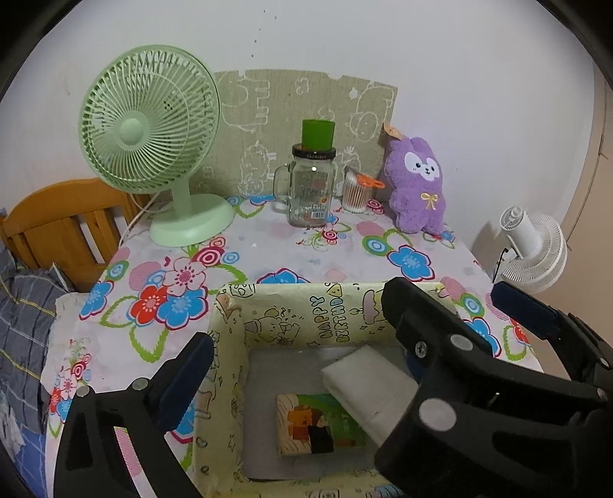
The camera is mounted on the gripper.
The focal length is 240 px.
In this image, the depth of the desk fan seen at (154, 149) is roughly 21 cm.
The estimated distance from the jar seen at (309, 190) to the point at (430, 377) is 36 cm.
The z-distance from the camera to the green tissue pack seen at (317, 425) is 15 cm.
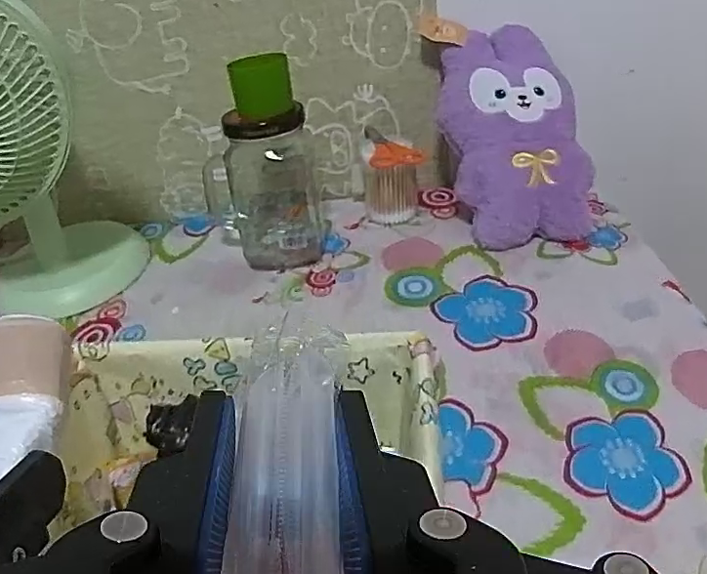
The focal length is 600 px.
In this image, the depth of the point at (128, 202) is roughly 65 cm.
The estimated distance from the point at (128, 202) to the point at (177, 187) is 6 cm.
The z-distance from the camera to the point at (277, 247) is 53 cm.
